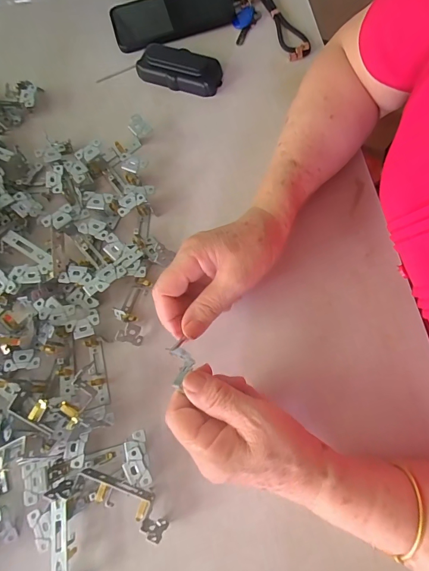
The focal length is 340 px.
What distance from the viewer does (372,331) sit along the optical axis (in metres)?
0.332

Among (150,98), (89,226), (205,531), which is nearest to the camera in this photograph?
(205,531)

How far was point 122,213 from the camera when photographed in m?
0.379

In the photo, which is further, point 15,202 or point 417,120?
point 15,202

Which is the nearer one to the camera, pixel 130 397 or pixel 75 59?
pixel 130 397

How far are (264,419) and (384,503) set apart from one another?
0.109m

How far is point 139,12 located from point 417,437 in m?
0.627

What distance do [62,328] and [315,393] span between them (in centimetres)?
26.0

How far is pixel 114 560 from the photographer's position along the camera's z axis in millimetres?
326

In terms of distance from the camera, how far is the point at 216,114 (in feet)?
1.391

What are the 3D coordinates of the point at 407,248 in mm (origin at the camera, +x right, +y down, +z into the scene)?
(152, -30, 245)

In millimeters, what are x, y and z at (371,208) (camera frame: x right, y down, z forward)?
(183, -90, 363)

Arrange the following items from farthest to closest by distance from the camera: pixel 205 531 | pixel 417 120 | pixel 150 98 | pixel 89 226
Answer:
1. pixel 150 98
2. pixel 89 226
3. pixel 205 531
4. pixel 417 120

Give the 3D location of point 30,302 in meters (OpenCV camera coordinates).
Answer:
(-0.184, 0.015, 0.378)

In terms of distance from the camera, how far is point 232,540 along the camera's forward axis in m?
0.316

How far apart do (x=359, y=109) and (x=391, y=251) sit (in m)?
0.156

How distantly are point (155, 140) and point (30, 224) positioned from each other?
0.175 meters

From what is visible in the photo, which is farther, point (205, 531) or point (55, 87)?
point (55, 87)

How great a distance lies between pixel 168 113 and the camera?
434 millimetres

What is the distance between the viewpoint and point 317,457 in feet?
0.825

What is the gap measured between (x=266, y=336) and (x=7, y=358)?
0.829 feet

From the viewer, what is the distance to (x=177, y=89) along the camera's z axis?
1.436 ft

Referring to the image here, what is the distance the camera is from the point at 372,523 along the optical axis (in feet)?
0.789
